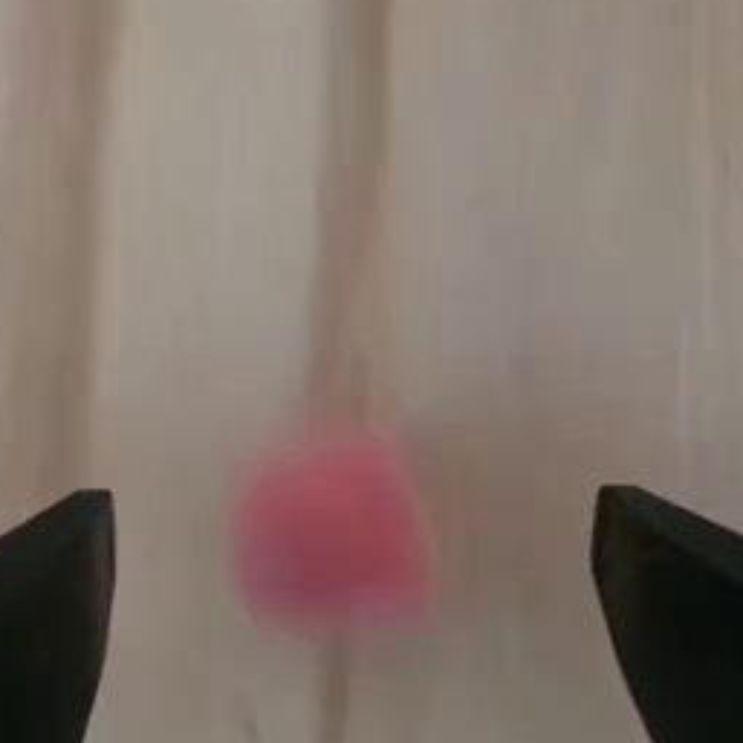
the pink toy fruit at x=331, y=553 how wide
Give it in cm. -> 3.1 cm.
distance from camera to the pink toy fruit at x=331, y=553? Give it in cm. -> 15.2 cm.
